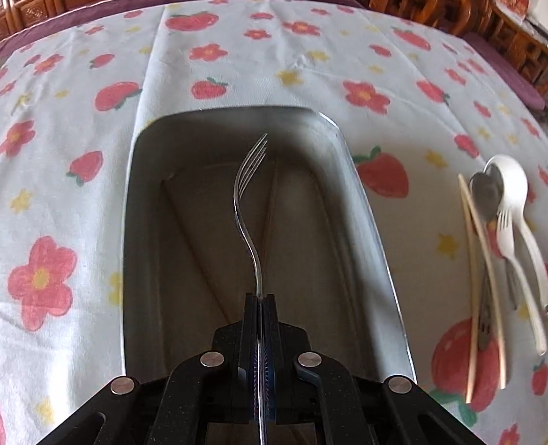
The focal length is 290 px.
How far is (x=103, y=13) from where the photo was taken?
60.3 centimetres

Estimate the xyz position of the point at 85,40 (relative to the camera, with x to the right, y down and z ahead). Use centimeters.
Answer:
(-28.9, -29.1, 31.1)

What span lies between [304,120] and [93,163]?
17.2 centimetres

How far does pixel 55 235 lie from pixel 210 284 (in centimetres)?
12.7

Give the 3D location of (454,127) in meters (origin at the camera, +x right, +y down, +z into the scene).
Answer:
(0.218, -0.115, 0.283)

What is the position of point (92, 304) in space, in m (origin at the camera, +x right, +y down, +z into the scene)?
(-0.115, 0.052, 0.152)

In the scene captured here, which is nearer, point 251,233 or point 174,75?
point 251,233

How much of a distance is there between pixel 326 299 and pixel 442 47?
0.56m

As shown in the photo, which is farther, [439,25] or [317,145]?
[439,25]

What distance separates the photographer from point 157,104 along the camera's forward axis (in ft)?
0.79

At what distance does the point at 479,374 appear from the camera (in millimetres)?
155

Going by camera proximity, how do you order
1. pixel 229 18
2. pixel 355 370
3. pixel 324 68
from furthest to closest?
pixel 229 18, pixel 324 68, pixel 355 370

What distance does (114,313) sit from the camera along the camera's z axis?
0.15m

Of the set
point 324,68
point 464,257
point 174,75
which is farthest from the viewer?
point 324,68

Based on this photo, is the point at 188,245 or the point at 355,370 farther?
the point at 188,245

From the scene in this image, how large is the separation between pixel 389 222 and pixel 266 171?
10.0 centimetres

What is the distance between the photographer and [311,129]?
7.06 inches

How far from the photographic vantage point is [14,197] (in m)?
0.18

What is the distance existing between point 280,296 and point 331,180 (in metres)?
0.08

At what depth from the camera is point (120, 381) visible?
0.06m

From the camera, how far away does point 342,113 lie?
0.26 m

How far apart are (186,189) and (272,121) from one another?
7.6 centimetres

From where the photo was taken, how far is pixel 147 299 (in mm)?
141
